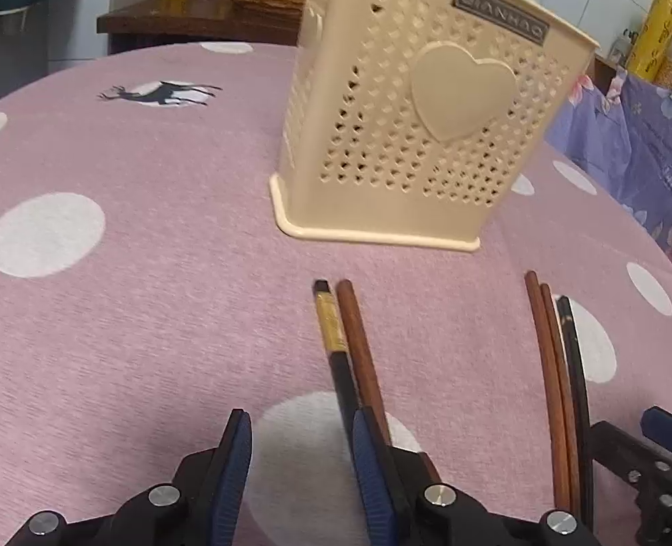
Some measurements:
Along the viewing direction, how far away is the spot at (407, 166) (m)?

0.200 metres

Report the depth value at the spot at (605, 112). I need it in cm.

71.4 centimetres

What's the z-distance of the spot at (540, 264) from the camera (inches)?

10.7 inches

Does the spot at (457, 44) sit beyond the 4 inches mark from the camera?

yes

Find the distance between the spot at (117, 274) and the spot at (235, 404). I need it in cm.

8.5 centimetres

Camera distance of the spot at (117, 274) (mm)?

169 millimetres

